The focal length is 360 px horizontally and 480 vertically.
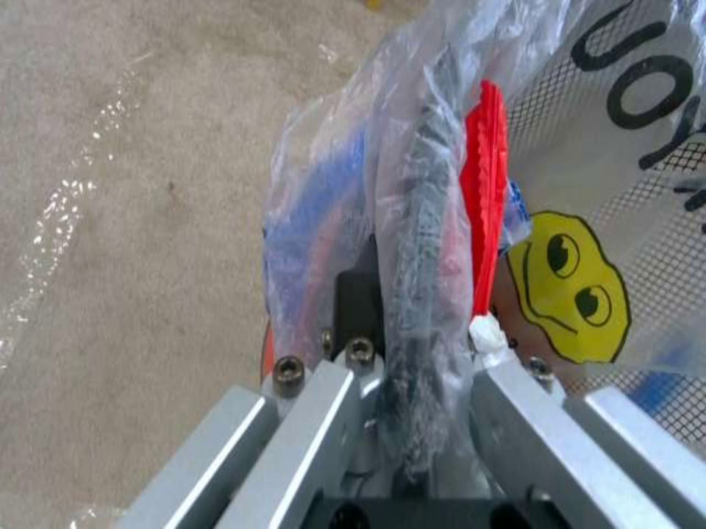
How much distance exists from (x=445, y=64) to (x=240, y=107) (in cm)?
59.8

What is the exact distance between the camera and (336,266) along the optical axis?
0.124m

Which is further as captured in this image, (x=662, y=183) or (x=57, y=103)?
(x=57, y=103)

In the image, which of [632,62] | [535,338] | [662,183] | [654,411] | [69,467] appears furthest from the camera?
[69,467]

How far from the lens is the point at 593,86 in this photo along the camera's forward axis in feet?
0.493

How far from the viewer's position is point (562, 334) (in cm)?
21.4

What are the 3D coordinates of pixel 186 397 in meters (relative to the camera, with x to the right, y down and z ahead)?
(-0.203, 0.127, 0.439)

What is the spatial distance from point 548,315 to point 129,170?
0.549 m

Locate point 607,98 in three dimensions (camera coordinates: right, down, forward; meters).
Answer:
(0.108, -0.051, 0.152)

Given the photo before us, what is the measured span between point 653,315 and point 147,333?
49.3 cm

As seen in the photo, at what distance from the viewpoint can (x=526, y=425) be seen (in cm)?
7.3

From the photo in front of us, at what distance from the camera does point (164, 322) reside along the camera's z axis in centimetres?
46.2

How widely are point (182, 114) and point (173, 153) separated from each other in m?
0.062

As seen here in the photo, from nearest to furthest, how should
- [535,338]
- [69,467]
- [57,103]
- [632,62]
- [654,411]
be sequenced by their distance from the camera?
1. [632,62]
2. [654,411]
3. [535,338]
4. [69,467]
5. [57,103]

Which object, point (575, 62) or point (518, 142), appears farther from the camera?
point (518, 142)

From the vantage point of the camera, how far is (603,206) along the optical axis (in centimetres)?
18.3

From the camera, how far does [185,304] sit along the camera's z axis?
1.571 ft

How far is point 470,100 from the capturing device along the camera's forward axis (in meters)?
0.096

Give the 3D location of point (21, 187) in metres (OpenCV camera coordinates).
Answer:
(-0.426, -0.069, 0.462)

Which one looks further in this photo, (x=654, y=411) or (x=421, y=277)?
(x=654, y=411)

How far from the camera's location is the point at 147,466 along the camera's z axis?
15.77 inches

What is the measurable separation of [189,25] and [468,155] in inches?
27.97
